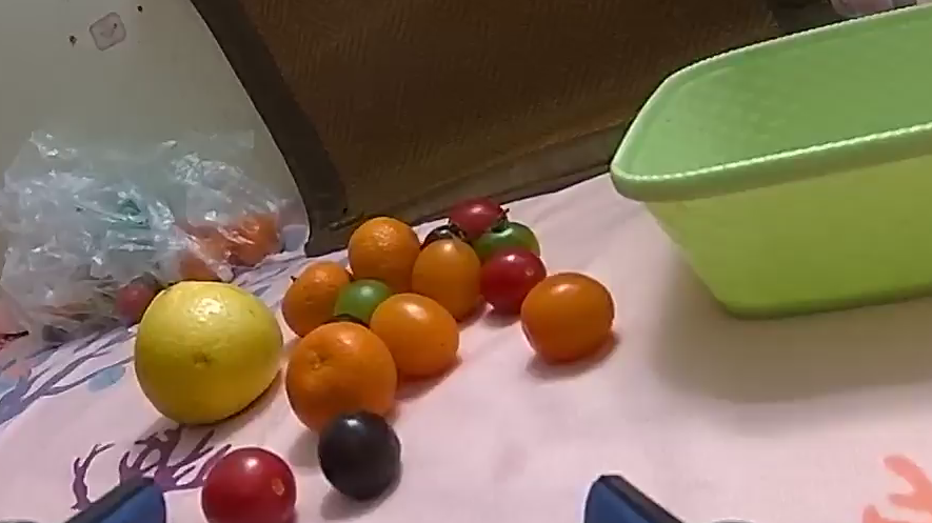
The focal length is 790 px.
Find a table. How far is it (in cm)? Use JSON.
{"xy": [810, 447], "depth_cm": 16.5}
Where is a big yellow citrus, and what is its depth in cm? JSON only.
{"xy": [207, 351], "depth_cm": 31.1}
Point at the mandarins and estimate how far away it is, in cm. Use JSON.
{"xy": [340, 373], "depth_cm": 26.0}
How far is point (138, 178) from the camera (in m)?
0.62
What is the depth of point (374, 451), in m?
0.23
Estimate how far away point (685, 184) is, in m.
0.20
